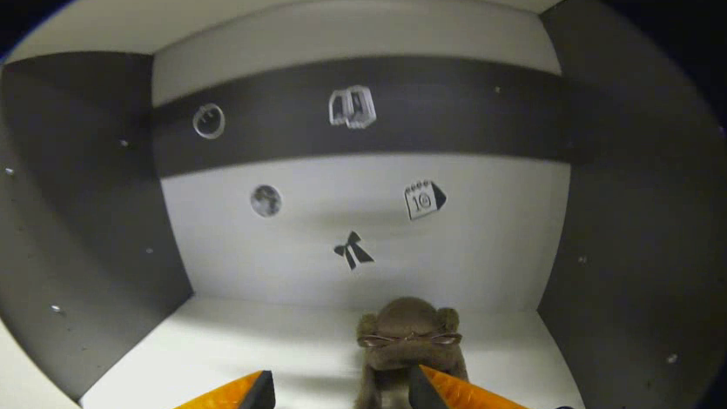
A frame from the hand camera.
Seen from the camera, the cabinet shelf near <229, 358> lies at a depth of 0.219 m.
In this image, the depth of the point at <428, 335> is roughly 0.157 m.
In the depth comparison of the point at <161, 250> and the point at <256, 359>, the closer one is the point at <256, 359>.
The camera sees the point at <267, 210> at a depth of 0.294 m.
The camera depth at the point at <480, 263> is 0.282 m.
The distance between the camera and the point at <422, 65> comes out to 0.242 m.
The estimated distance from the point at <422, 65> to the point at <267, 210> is 0.240 m.
